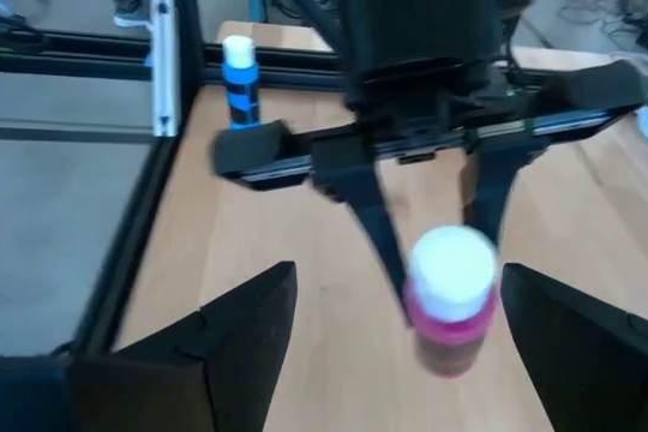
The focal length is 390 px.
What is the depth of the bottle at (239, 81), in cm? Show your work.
True size ≈ 3.2 cm
Opposite edges: (225, 82), (257, 81)
Size in pixels = sqrt((257 - 225)^2 + (82 - 81)^2) = 32 px
Distance from the camera = focal length * true size / size in pixels = 390 * 3.2 / 32 = 39.0 cm
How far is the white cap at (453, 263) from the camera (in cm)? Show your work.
True size ≈ 3.1 cm
Opposite edges: (453, 226), (453, 321)
Size in pixels = 321 - 226 = 95 px
Distance from the camera = focal length * true size / size in pixels = 390 * 3.1 / 95 = 12.7 cm
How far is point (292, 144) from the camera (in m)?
0.17
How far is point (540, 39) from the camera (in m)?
2.87
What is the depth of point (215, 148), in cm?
16.4
